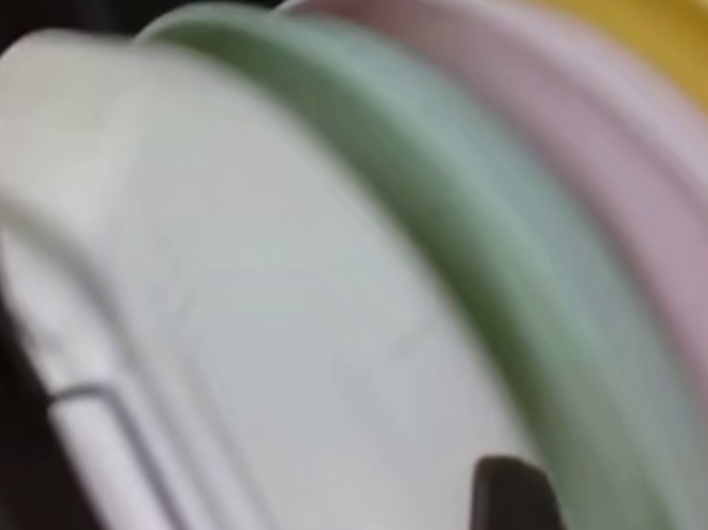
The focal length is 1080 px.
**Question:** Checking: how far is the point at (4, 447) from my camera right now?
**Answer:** 29.0 cm, roughly.

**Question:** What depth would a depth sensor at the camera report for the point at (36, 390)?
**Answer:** Looks like 29.5 cm.

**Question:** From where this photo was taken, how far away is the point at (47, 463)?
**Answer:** Its depth is about 29.4 cm.

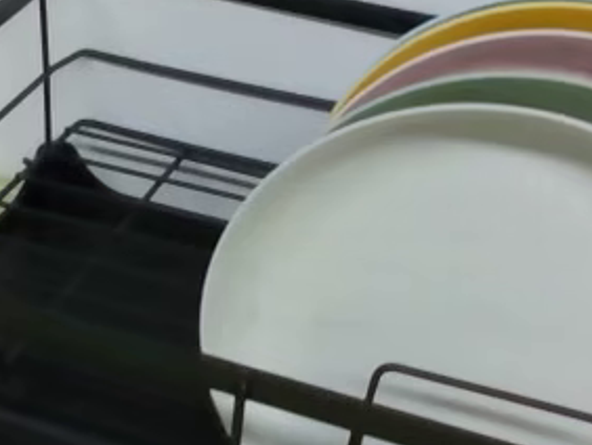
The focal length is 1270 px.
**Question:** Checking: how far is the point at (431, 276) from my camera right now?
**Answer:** 43.9 cm, roughly.

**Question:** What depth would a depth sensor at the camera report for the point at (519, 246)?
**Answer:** Looks like 42.8 cm.

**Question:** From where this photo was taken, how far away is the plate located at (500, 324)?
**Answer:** Its depth is about 44.1 cm.

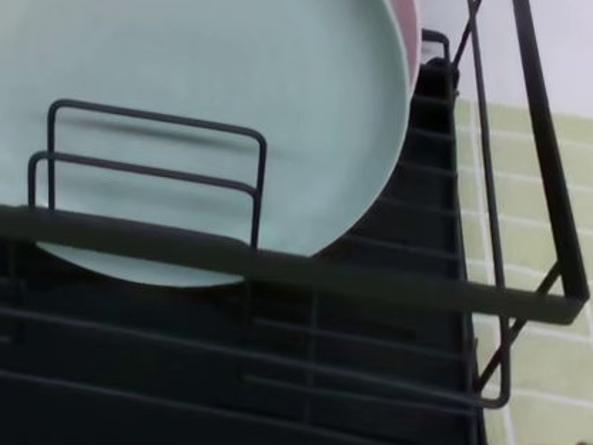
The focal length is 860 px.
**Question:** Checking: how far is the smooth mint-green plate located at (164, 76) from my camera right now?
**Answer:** 31.5 cm, roughly.

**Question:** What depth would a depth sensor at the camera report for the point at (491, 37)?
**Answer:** Looks like 53.0 cm.

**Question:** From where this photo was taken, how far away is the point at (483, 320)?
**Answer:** Its depth is about 41.5 cm.

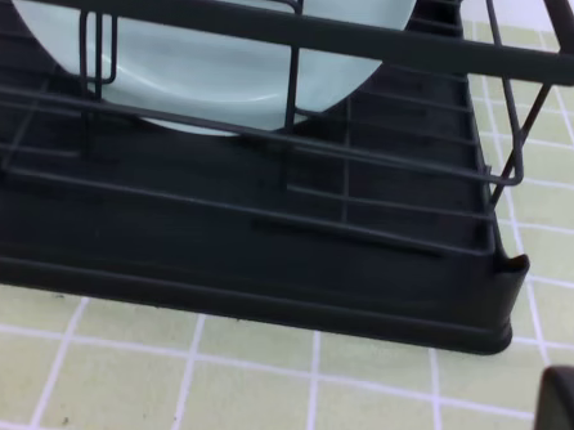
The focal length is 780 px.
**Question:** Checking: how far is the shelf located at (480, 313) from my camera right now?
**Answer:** 31.7 cm, roughly.

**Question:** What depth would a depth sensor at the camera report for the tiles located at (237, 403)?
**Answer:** Looks like 28.6 cm.

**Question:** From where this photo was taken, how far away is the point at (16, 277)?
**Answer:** Its depth is about 31.2 cm.

